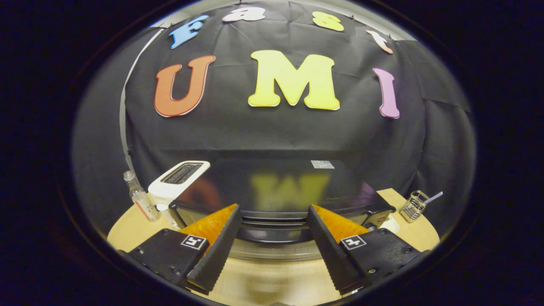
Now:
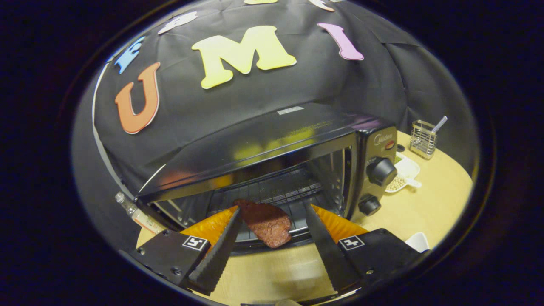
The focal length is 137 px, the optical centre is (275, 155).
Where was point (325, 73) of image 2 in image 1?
[359, 125]
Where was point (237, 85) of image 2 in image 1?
[280, 113]
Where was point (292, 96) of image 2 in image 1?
[323, 142]
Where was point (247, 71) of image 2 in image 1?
[294, 103]
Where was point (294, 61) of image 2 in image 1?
[337, 106]
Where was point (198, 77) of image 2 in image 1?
[248, 90]
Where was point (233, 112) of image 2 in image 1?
[266, 137]
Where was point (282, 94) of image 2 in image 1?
[316, 135]
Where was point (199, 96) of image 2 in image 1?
[241, 110]
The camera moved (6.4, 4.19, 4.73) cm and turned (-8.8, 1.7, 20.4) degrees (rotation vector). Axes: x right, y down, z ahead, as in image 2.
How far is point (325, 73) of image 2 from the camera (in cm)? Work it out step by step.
Same point in image 1: (359, 125)
Lens distortion: too large to triangulate
Depth by eye ≈ 42.8 cm
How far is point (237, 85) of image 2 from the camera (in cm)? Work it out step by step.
Same point in image 1: (280, 113)
Lens distortion: too large to triangulate
Depth by eye ≈ 40.7 cm
